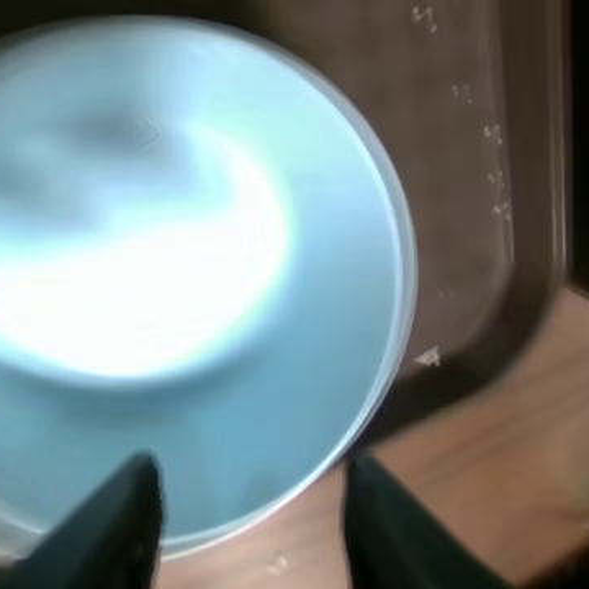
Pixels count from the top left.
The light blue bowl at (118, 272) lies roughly 77 millimeters from the fingertips.
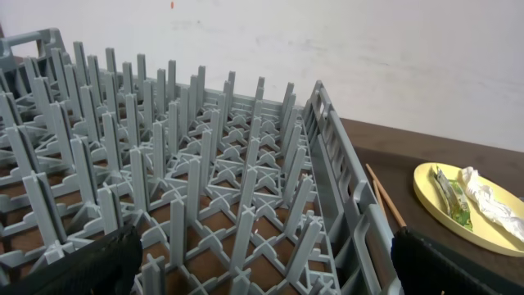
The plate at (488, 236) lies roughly 416 millimeters from the fingertips.
